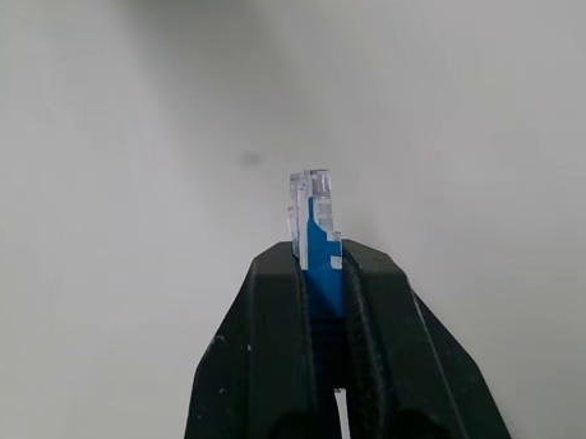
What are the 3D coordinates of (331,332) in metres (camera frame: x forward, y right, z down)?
(0.081, 0.006, 0.018)

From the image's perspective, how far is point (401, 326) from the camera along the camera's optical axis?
0.225 ft

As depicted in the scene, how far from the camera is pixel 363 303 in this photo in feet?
0.238

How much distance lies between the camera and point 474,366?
0.218 ft

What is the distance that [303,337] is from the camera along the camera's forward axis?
6.7 cm

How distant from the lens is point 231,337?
0.069 meters

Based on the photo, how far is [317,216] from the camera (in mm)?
89

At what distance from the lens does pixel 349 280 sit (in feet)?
0.265

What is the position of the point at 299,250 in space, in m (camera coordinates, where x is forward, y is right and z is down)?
(0.088, 0.001, 0.005)

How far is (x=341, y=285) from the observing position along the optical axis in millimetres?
85

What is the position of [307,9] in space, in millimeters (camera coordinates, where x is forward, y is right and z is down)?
(181, 5, -76)

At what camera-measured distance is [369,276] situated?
76 millimetres
